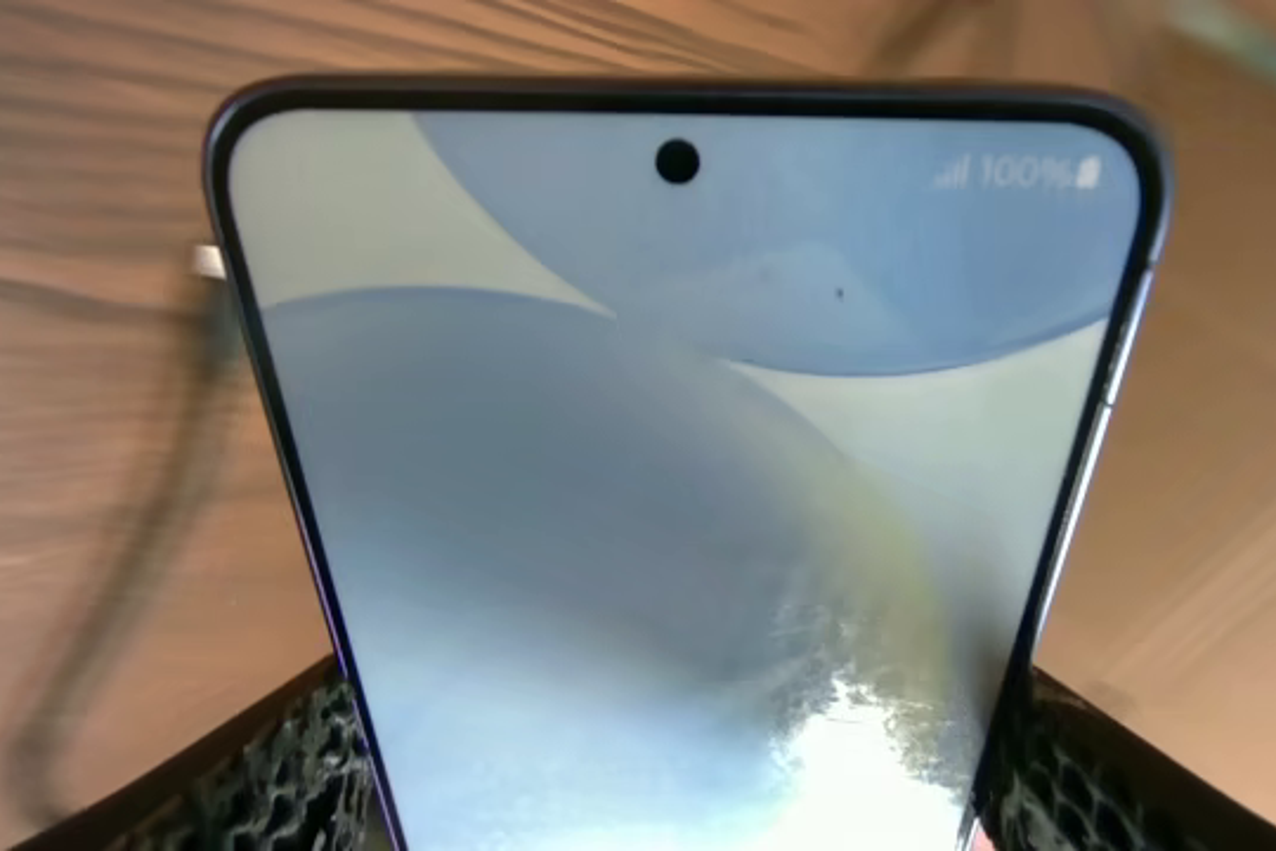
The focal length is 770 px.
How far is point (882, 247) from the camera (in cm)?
6.2
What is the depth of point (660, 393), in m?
0.069
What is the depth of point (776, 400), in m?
0.069
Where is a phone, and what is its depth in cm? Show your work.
Position in the image: (688, 332)
Edges: (285, 462), (1090, 467)
Apparent size = √((1090 − 285)² + (467 − 462)²) = 805 px
True size ≈ 7.5 cm
Depth = focal length × true size / apparent size = 770 × 7.5 / 805 = 7.2 cm
